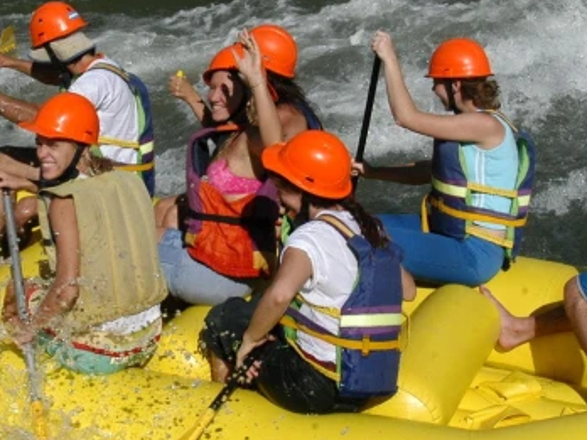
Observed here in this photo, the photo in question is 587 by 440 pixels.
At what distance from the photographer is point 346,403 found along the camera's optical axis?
4301 millimetres

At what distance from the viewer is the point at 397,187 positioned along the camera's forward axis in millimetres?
7737

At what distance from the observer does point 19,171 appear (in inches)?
190

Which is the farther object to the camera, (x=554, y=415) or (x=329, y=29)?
(x=329, y=29)

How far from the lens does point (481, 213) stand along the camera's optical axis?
4921 mm

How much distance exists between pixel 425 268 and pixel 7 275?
1.64 meters

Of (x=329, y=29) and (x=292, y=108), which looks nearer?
(x=292, y=108)

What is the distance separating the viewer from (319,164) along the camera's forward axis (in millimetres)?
4005

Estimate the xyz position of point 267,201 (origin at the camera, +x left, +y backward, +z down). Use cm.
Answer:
(10, -483, -7)

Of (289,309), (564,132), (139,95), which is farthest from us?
(564,132)

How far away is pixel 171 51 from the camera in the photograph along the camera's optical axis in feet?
30.6

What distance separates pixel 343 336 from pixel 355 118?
430cm

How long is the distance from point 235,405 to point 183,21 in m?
6.00

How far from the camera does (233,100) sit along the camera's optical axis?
196 inches

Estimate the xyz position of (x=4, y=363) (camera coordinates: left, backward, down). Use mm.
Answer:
(1023, -4449, 509)

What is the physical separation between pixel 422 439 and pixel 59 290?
4.20 ft

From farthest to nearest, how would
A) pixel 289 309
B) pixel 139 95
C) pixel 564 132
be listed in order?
pixel 564 132 → pixel 139 95 → pixel 289 309

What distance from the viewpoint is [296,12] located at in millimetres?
9848

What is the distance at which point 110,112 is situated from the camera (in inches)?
201

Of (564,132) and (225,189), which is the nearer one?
(225,189)

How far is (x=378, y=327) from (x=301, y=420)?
435 millimetres

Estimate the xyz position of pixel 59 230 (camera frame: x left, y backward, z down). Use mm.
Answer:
(755, -4057, 35)

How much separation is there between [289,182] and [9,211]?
1.21 metres
